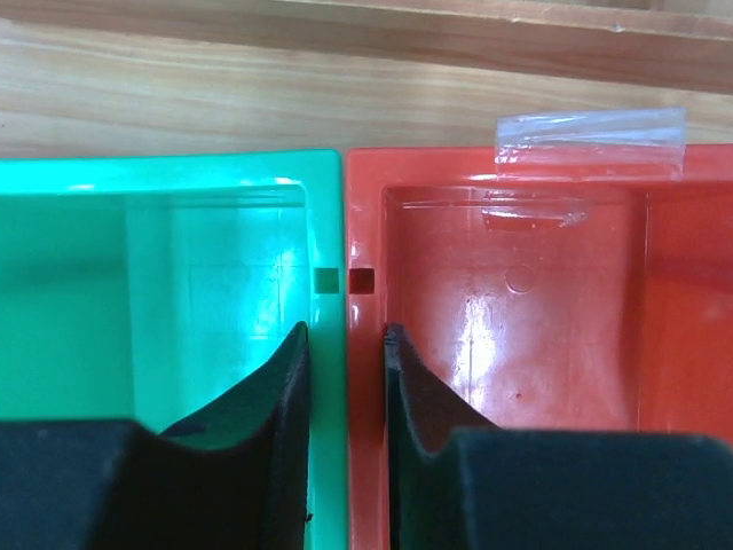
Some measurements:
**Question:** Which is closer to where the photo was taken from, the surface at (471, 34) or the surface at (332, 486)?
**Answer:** That would be the surface at (332, 486).

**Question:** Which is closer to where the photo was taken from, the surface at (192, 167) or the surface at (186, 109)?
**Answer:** That would be the surface at (192, 167).

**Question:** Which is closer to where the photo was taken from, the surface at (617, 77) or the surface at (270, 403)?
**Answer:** That would be the surface at (270, 403).

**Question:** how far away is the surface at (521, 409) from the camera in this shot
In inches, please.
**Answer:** Maybe 7.8in.

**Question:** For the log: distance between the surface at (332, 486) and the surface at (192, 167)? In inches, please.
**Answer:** It's about 3.7in.

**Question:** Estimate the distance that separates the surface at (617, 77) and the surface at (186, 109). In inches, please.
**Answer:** Straight line: 7.0in.

